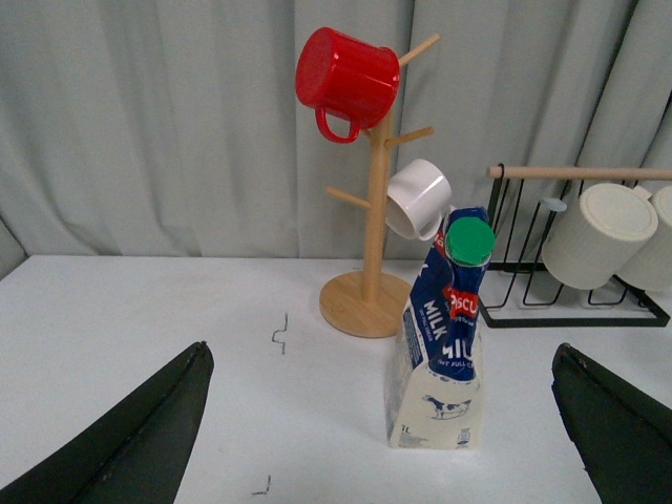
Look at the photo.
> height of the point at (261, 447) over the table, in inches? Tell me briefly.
It's 0.0in up.
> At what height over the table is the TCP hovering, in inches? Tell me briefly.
I'd estimate 10.3in.
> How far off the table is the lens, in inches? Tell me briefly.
The camera is at 13.1in.
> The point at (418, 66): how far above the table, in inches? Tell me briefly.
It's 10.7in up.
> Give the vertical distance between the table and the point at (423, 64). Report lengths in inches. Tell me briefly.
It's 10.8in up.
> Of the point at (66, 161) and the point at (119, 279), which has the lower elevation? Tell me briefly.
The point at (119, 279) is lower.
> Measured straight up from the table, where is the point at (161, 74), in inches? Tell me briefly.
It's 10.1in up.
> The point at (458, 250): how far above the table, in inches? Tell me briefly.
It's 7.7in up.
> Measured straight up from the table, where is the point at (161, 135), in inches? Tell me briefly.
It's 7.4in up.
